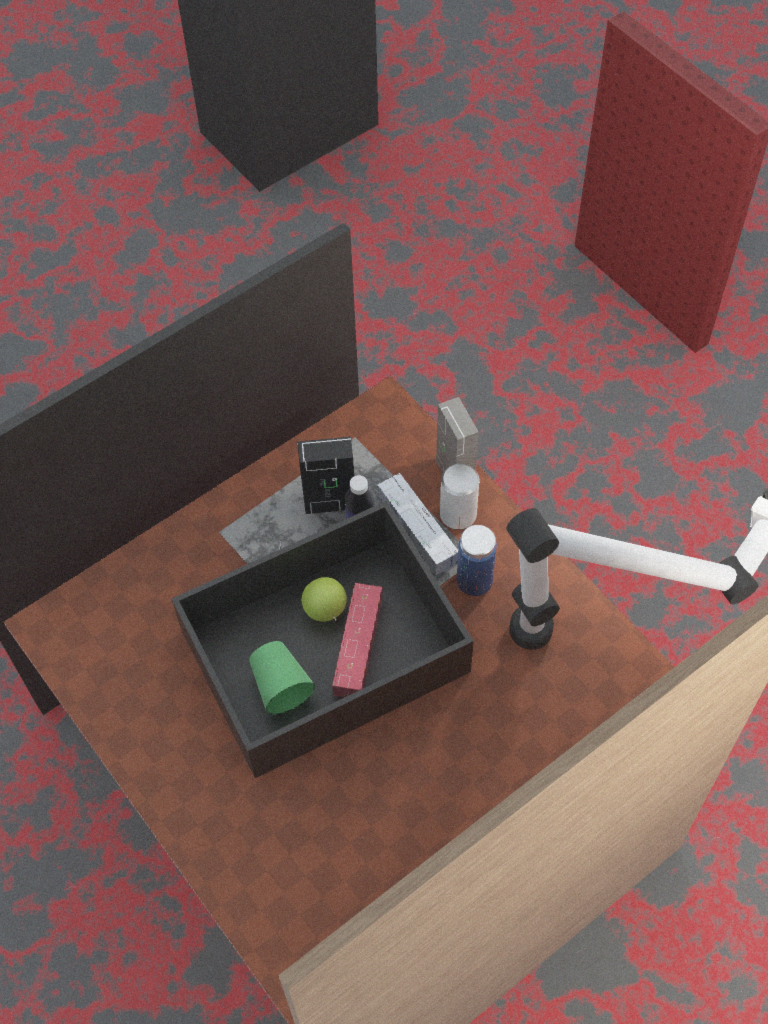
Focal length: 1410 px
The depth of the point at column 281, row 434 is 2.8 meters.
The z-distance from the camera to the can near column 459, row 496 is 2.4 meters.
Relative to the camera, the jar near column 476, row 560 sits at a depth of 2.3 meters.
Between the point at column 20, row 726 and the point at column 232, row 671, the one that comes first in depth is the point at column 232, row 671.
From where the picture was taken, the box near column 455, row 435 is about 2.4 meters away.
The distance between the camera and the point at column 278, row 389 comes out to 2.7 meters.
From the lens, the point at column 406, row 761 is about 2.3 meters away.
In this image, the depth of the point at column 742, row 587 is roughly 2.3 meters.
